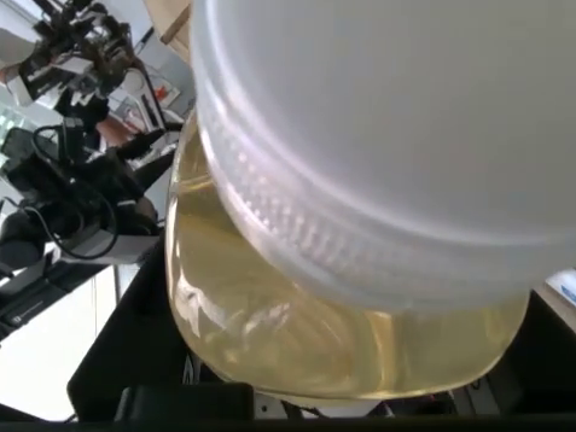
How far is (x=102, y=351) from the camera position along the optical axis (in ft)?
0.244

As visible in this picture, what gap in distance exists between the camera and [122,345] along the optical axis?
0.076 m

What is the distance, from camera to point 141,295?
0.284 ft

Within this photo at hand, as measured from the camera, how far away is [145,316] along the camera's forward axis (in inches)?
3.22
